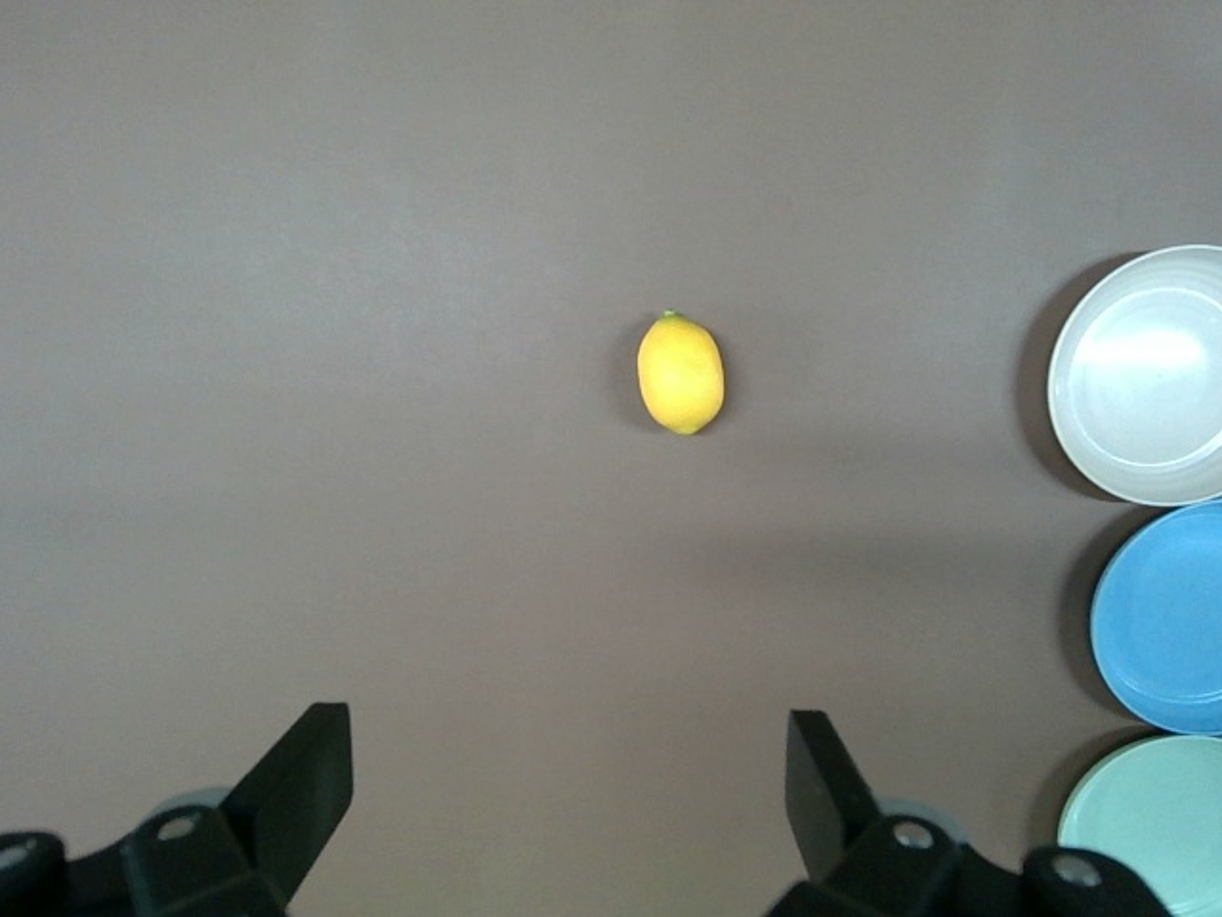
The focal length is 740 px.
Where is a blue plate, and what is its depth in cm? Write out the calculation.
Position in the image: (1156, 616)
Edges: (1157, 520), (1157, 725)
Apparent span = 725 - 520 = 205 px
True span ≈ 17.4 cm
Depth = focal length * true span / apparent span = 740 * 17.4 / 205 = 62.8 cm
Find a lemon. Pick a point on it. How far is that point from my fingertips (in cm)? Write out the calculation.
Where the fingertips would meet: at (570, 746), depth ≈ 16.4 cm
Lemon: at (680, 371), depth ≈ 53.0 cm
Forward = object depth - fingertip depth = 53.0 - 16.4 = 36.6 cm
Right of the fingertips ≈ 5.6 cm
Down from the fingertips ≈ -13.0 cm
Total distance = sqrt(forward^2 + right^2 + down^2) = sqrt(36.6^2 + 5.6^2 + (-13.0)^2) = 39.2 cm
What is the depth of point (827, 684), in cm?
62.6
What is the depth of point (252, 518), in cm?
61.4
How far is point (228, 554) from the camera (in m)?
0.619
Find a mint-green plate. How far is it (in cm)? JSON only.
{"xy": [1148, 803], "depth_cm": 62.5}
